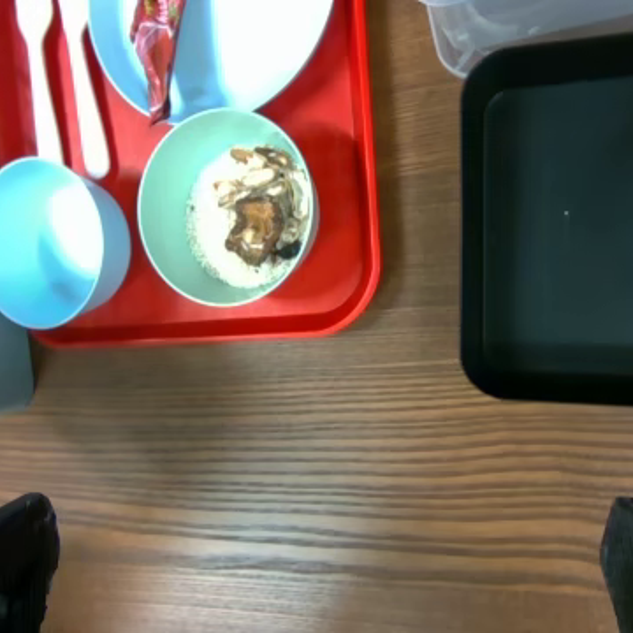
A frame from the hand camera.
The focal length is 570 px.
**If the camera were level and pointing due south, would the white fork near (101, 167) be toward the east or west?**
east

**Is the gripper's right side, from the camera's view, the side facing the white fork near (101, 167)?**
no

